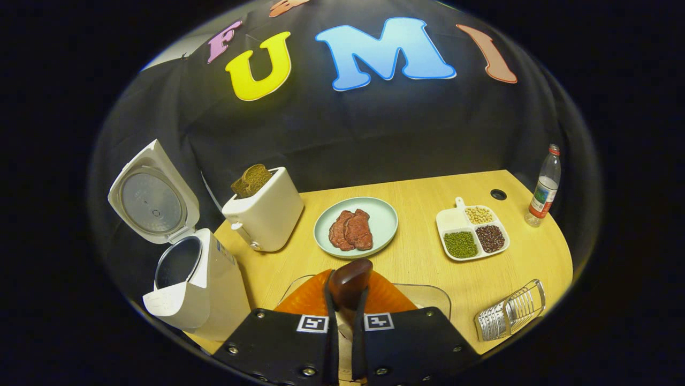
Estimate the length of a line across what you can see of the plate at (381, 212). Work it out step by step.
Actual size: about 21.1 cm
Edge pixels: (314, 237), (397, 218)
Size in pixels = sqrt((397 - 314)^2 + (237 - 218)^2) = 85 px
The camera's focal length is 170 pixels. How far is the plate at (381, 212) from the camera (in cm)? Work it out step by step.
Distance = focal length * actual size / size in pixels = 170 * 21.1 / 85 = 42.2 cm
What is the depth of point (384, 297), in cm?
9.0
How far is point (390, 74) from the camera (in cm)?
31.7
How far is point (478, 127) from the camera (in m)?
0.341
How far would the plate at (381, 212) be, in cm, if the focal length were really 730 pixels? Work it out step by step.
Distance = focal length * actual size / size in pixels = 730 * 21.1 / 85 = 181.2 cm
